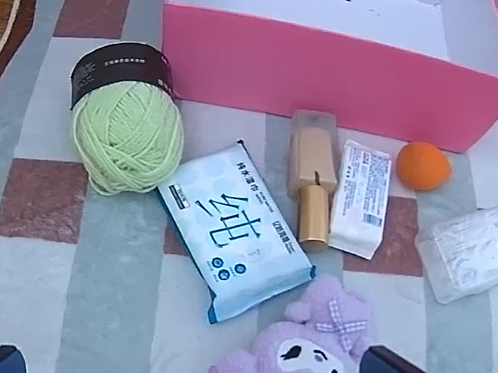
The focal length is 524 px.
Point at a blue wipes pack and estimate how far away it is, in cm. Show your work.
Location: (233, 228)
Opposite edges: (196, 159), (264, 301)
Size in the image = √((264 - 196)² + (301 - 159)²) = 157 px
True size ≈ 11.7 cm
Depth = focal length × true size / size in the image = 524 × 11.7 / 157 = 39.0 cm
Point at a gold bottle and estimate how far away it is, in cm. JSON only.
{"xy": [313, 176], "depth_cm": 37.1}
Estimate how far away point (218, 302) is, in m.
0.34
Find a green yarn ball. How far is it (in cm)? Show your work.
Location: (126, 135)
Opposite edges: (72, 121), (180, 113)
Size in the image = √((180 - 72)² + (121 - 113)²) = 108 px
True size ≈ 7.5 cm
Depth = focal length × true size / size in the image = 524 × 7.5 / 108 = 36.4 cm
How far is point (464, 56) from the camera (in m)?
0.44
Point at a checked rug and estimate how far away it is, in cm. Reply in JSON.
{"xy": [106, 350], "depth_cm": 34.4}
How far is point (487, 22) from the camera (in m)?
0.39
